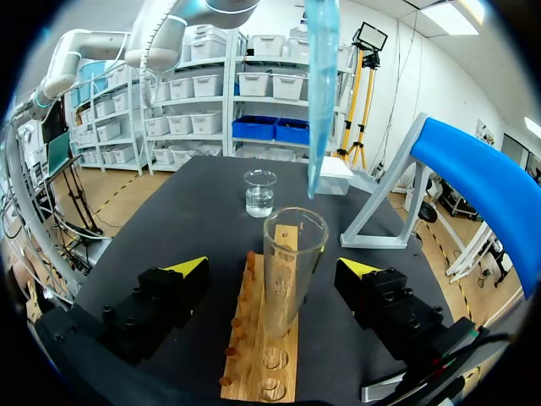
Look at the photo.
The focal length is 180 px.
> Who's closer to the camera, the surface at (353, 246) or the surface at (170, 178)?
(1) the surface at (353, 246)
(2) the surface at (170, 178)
1
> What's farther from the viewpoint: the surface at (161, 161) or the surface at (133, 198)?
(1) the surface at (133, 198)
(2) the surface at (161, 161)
2
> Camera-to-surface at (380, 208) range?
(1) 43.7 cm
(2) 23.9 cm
1
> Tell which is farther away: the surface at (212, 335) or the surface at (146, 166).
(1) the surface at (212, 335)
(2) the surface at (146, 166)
2
